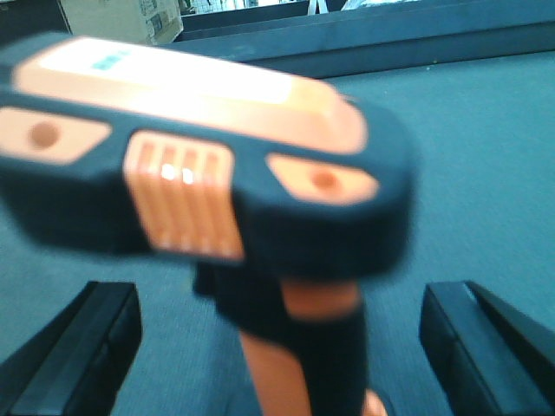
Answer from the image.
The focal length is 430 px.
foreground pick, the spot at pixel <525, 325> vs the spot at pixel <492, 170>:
the spot at pixel <525, 325>
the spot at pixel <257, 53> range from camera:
63.4 centimetres
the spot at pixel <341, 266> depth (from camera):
9.1 centimetres
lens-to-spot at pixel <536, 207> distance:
32.6 centimetres
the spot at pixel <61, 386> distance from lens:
7.5 centimetres
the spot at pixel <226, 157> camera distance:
9.2 centimetres
